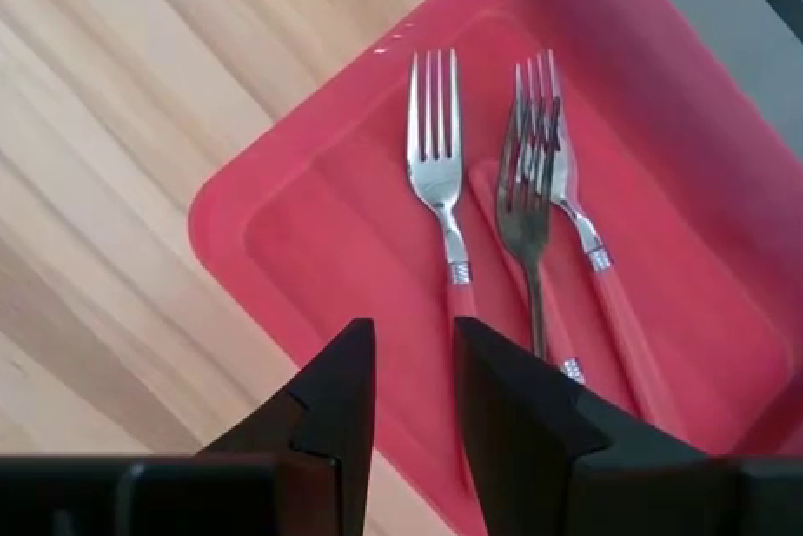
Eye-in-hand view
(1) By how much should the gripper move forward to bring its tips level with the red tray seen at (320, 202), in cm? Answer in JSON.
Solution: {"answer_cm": 14.3}
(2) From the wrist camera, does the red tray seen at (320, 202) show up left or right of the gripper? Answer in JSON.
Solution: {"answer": "left"}
